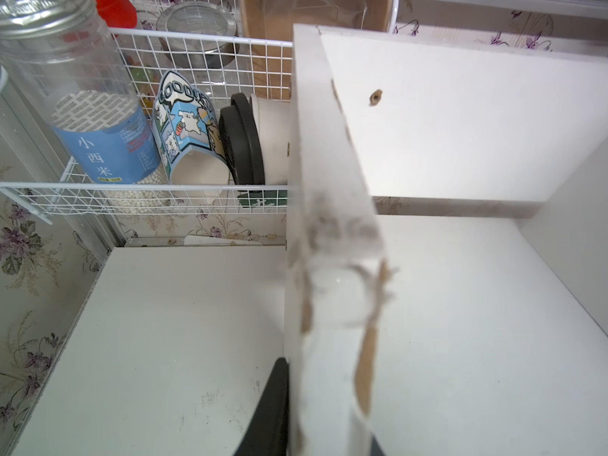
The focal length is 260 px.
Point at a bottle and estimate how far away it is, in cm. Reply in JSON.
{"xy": [49, 38], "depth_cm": 13.4}
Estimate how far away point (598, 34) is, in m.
0.35
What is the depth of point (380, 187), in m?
0.15
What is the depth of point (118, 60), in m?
0.17
